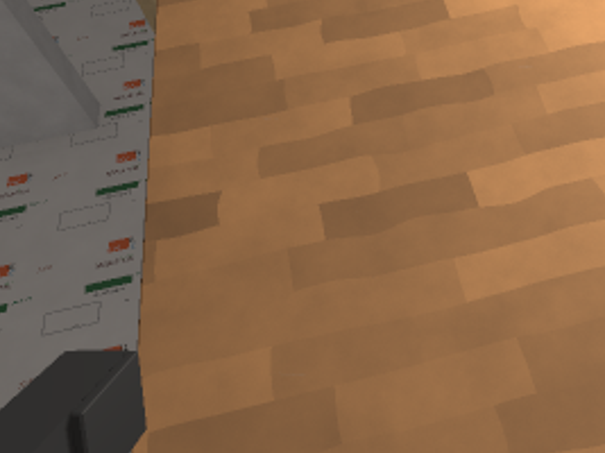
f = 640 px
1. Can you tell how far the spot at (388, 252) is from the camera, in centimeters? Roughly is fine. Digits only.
52
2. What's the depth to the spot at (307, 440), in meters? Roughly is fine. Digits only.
0.46
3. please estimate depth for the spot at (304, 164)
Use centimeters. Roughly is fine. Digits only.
58
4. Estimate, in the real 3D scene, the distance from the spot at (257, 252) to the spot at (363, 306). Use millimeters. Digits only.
103
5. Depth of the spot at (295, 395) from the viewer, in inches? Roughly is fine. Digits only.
19
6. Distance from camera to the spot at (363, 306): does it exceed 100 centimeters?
No.
